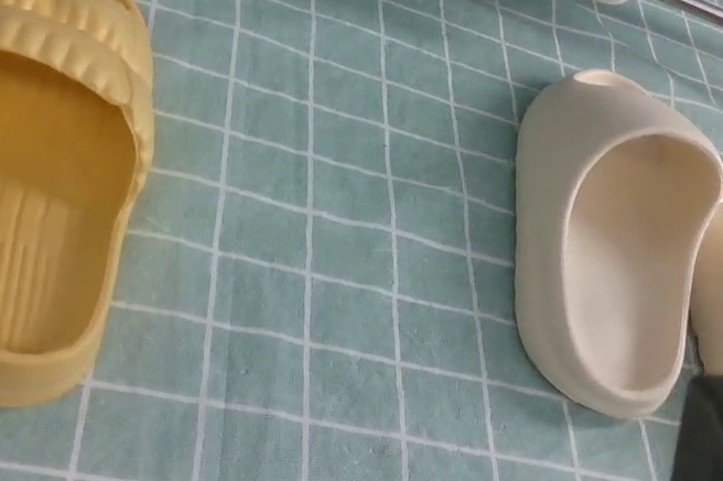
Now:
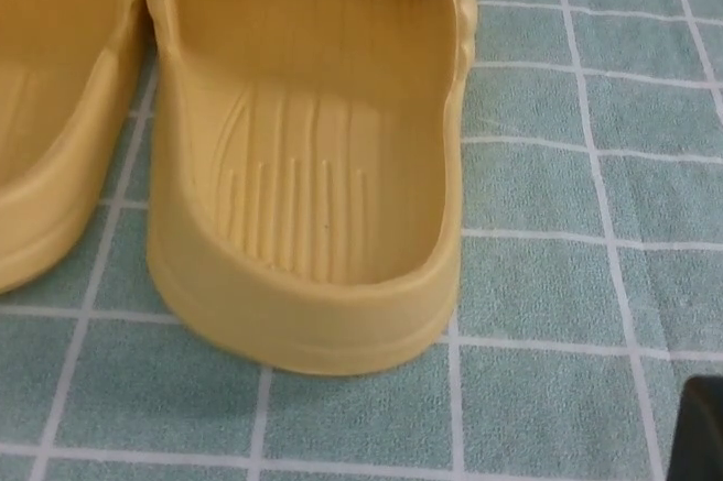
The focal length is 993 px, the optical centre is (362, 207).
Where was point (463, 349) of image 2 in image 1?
[93, 390]
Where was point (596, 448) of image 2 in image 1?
[162, 463]
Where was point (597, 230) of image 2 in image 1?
[203, 313]
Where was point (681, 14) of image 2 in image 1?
[305, 150]
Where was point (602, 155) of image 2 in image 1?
[221, 256]
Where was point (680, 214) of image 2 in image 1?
[260, 307]
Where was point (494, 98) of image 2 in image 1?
[157, 201]
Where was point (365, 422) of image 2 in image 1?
[18, 433]
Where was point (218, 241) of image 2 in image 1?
out of view
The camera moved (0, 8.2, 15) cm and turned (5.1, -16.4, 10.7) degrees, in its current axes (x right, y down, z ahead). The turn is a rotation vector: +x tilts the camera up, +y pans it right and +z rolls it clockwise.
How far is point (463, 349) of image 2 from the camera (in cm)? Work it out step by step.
In image 1: (93, 390)
Lens distortion: small
Without the rotation = (93, 390) rotated by (-5.1, 16.4, -10.7) degrees = (426, 497)
Parallax in y = 497 - 349 = 148 px
Pixels from centre = 497 - 207 = 290 px
Depth = (focal length * move down - pixels from centre * move ahead) / parallax = (993 * 8.2 - 290 * 15) / 148 = (8142.6 - 4350) / 148 = 3792.6 / 148 = 25.6 cm
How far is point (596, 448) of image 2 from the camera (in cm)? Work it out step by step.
In image 1: (162, 463)
Lens distortion: small
Without the rotation = (162, 463) rotated by (-5.1, 16.4, -10.7) degrees = (506, 564)
Parallax in y = 564 - 448 = 116 px
Pixels from centre = 564 - 207 = 357 px
Depth = (focal length * move down - pixels from centre * move ahead) / parallax = (993 * 8.2 - 357 * 15) / 116 = (8142.6 - 5355) / 116 = 2787.6 / 116 = 24.0 cm
